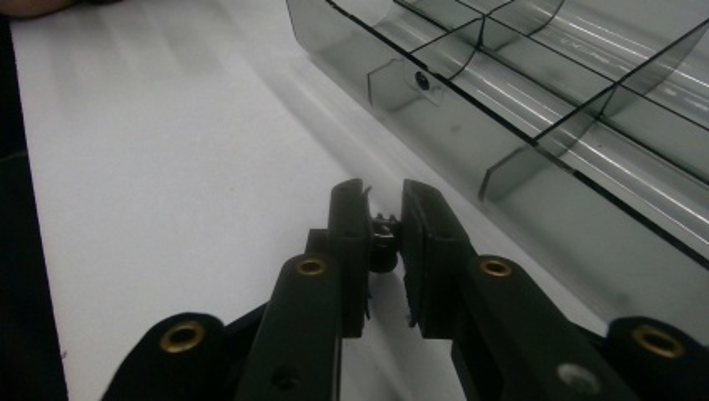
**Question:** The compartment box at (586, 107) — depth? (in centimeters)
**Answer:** approximately 11.8 centimeters

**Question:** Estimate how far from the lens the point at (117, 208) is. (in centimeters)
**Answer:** approximately 14.2 centimeters

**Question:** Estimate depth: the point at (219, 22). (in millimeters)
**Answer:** approximately 215 millimeters

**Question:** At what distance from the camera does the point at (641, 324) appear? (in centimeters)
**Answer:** approximately 5.8 centimeters

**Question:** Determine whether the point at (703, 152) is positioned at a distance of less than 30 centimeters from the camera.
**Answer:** yes

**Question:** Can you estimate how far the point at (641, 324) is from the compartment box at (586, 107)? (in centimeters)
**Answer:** approximately 8.4 centimeters

